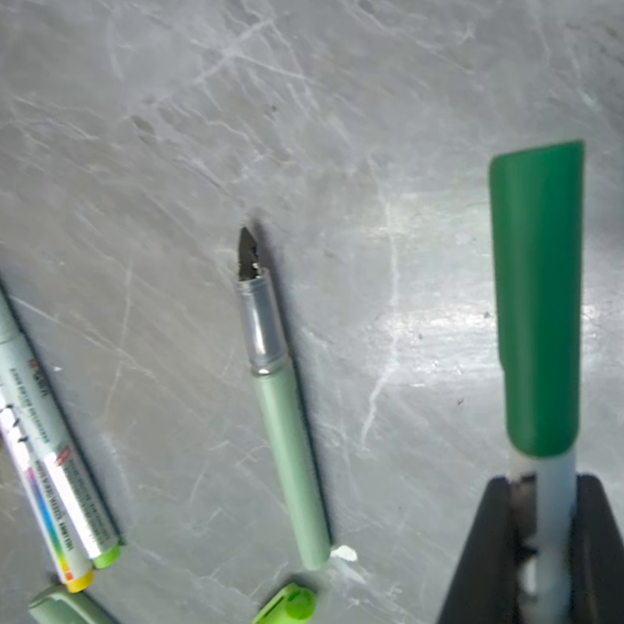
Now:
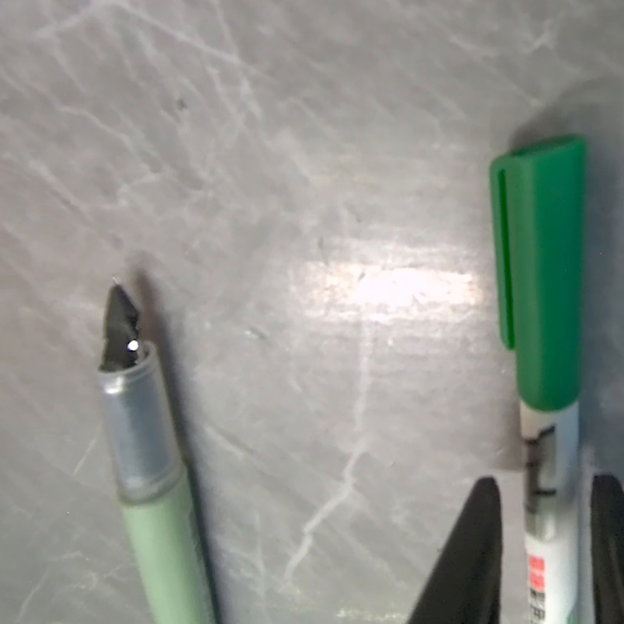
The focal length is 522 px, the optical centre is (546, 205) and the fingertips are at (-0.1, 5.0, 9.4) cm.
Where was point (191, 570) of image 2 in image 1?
[298, 434]
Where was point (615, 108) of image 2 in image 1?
[515, 68]
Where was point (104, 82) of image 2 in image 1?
[231, 103]
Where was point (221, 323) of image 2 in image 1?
[306, 249]
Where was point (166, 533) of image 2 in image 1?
[280, 399]
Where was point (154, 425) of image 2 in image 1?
[268, 322]
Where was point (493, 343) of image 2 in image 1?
[473, 237]
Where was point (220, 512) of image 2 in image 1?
[314, 394]
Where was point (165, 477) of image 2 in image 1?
[276, 360]
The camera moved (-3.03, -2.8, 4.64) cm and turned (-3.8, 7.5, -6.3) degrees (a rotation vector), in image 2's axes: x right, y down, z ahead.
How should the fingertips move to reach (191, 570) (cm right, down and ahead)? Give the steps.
In image 1: (298, 434)
Lens distortion: small
Without the rotation = (298, 434) rotated by (3.8, -7.5, 6.3) degrees = (192, 376)
Parallax in y = 376 - 570 = -194 px
Pixels from centre = 376 - 205 = 171 px
Depth = (focal length * move down - pixels from centre * move ahead) / parallax = (522 * (-2.8) - 171 * 4.64) / (-194) = (-1461.6 - 793.44) / (-194) = -2255.04 / (-194) = 11.6 cm
Right of the camera ~ -7.9 cm
Down from the camera ~ 7.6 cm
Offset = (right, down, depth) - fingertips = (-7.9, 7.6, 11.6) - (-0.1, 5.0, 9.4) = (-7.8, 2.6, 2.2) cm
Is that point where the fingertips would close? no
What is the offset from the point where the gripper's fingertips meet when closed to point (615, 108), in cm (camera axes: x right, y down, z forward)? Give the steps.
In image 1: (515, 68)
Lens distortion: small
Without the rotation = (515, 68) rotated by (3.8, -7.5, 6.3) degrees = (462, 21)
Parallax in x = 462 - 615 = -153 px
Pixels from centre = 462 - 546 = -84 px
Depth = (focal length * move right - pixels from centre * move ahead) / parallax = (522 * (-3.03) - (-84) * 4.64) / (-153) = (-1581.66 - (-389.76)) / (-153) = -1191.9 / (-153) = 7.8 cm
Right of the camera = (x - centre x) * depth / focal length = (615 - 546) * 7.8 / 522 = 1.0 cm
Down from the camera = (y - centre y) * depth / focal length = (108 - 205) * 7.8 / 522 = -1.4 cm
Offset = (right, down, depth) - fingertips = (1.0, -1.4, 7.8) - (-0.1, 5.0, 9.4) = (1.1, -6.4, -1.6) cm
Is that point where the fingertips would close? no
